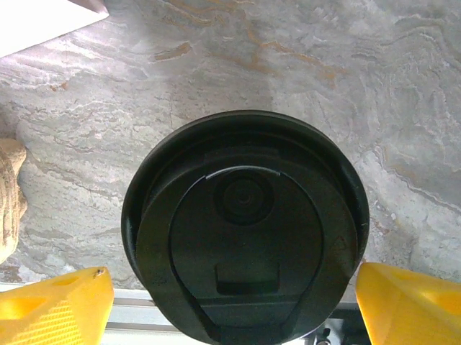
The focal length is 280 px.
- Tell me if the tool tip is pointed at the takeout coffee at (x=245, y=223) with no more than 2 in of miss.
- yes
